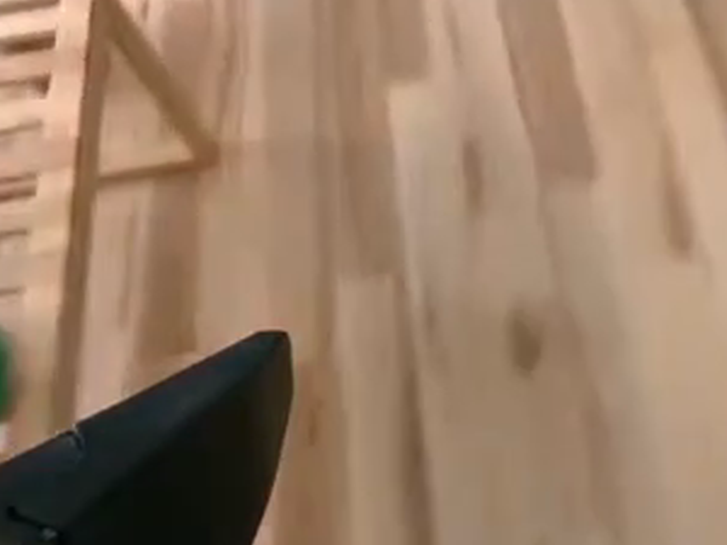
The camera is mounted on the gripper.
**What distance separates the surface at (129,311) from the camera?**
I'd say 52.2 cm.

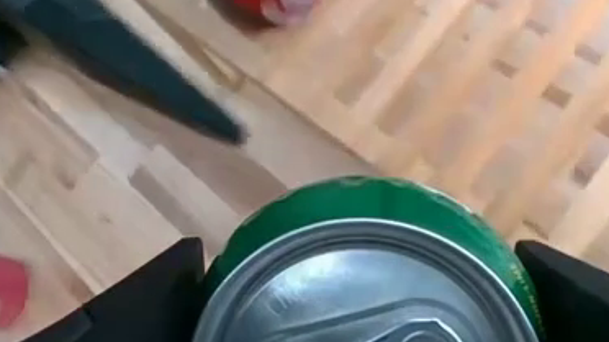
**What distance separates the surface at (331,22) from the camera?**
I'd say 27.5 cm.

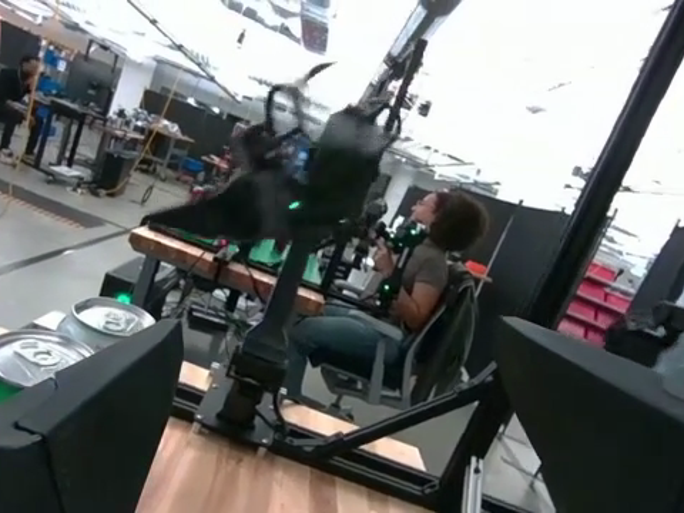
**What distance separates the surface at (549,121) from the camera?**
I'd say 492.2 cm.

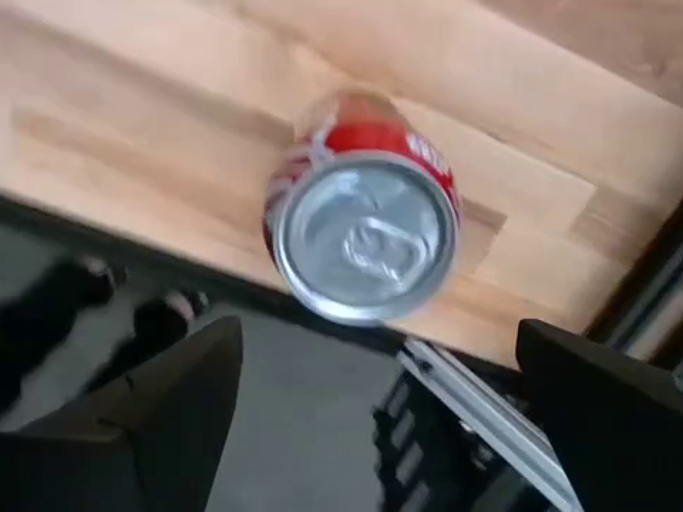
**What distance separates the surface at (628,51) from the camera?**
I'd say 22.5 cm.

